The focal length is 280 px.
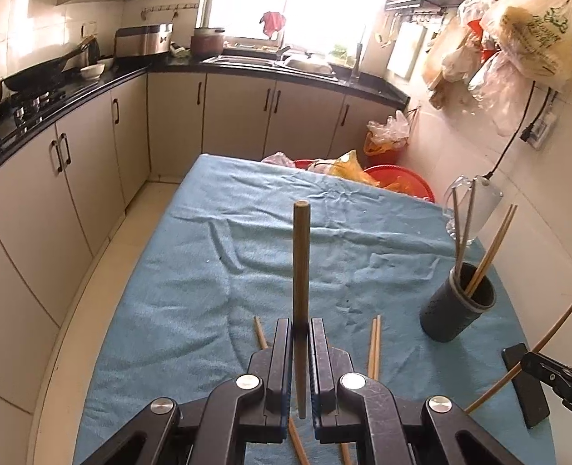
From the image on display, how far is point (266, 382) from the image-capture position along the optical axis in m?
0.073

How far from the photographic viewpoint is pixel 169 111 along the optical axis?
1.381 m

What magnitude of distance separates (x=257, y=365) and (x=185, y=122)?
63.29 inches

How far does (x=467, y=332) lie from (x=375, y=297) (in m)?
0.179

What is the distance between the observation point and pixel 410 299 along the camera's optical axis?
1.321ft

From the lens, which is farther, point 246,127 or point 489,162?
point 246,127

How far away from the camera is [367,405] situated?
60 mm

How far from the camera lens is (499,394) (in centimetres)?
28.1

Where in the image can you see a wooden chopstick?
[301, 261]

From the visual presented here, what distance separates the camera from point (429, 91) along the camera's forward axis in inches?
39.94

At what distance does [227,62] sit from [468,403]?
168.9 cm

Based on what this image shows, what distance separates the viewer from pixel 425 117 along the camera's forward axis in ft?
3.655

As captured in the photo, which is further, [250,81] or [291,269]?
[250,81]

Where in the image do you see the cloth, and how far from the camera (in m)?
(407,364), 0.315 m

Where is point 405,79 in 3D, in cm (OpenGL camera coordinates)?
(66.8, 89.8, -133.0)

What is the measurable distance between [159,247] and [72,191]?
83.0 cm

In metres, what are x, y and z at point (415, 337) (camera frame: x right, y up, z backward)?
(0.186, -0.149, -0.349)

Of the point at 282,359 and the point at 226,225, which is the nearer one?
the point at 282,359

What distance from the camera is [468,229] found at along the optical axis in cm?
30.0
